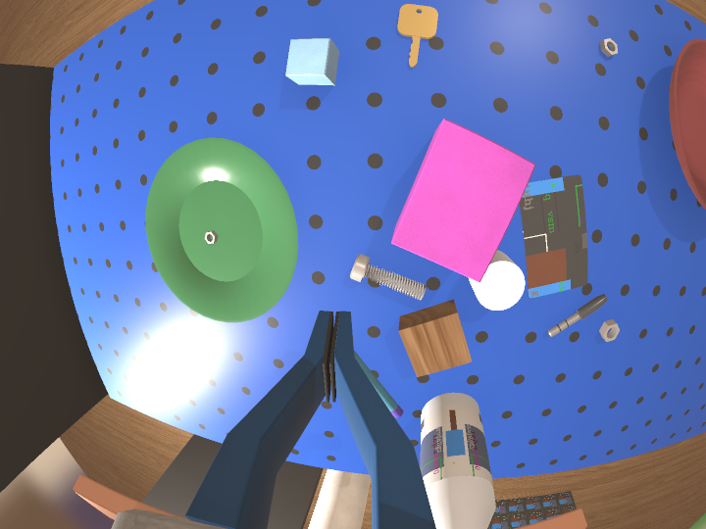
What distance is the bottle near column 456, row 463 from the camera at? 17.4 centimetres.
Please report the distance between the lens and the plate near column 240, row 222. 23.1 centimetres.
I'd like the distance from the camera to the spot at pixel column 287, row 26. 18.2 centimetres.
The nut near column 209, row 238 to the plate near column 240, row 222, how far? 3.4 centimetres.
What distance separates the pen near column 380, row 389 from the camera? 24.8 centimetres.
